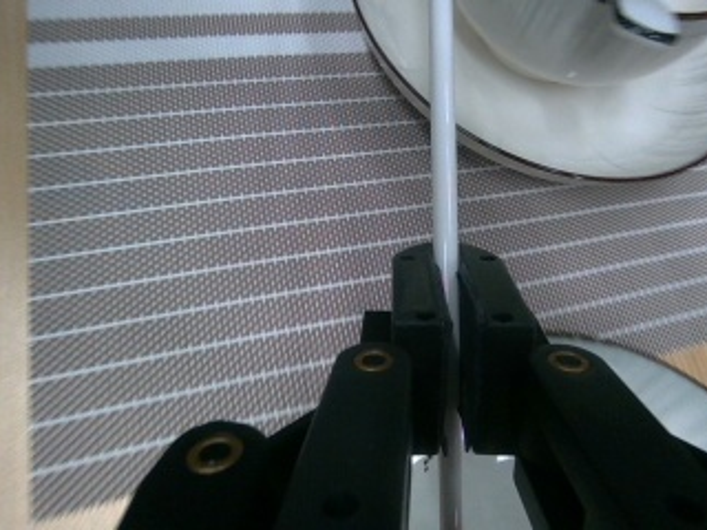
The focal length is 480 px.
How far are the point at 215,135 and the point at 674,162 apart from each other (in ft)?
0.570

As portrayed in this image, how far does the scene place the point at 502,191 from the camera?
19.1 cm

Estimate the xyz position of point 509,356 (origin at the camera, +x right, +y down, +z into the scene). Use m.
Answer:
(0.025, 0.015, 0.074)

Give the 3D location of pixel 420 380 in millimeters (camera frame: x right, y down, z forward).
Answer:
(11, 19, 78)

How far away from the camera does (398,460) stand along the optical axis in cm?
5.4

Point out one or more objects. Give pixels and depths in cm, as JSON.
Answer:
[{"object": "white dark-rimmed saucer plate", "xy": [591, 138], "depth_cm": 19.7}, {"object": "grey striped placemat", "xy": [204, 188], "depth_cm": 17.5}, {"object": "small white bowl", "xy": [579, 38], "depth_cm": 14.6}, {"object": "thin white rod-like utensil", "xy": [442, 142], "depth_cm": 11.1}]

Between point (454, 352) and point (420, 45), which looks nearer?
point (454, 352)

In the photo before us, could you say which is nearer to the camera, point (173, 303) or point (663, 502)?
point (663, 502)

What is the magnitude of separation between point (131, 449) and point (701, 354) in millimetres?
205

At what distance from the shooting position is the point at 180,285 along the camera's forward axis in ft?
0.534

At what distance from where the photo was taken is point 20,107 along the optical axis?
0.584 ft

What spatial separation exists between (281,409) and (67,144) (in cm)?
11.8

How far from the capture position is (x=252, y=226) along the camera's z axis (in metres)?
0.173

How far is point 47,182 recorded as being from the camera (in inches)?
6.67

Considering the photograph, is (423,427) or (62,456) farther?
(62,456)

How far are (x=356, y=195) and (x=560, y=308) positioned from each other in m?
0.088

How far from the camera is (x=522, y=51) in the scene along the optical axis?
0.165 metres

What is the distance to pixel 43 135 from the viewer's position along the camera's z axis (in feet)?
0.575
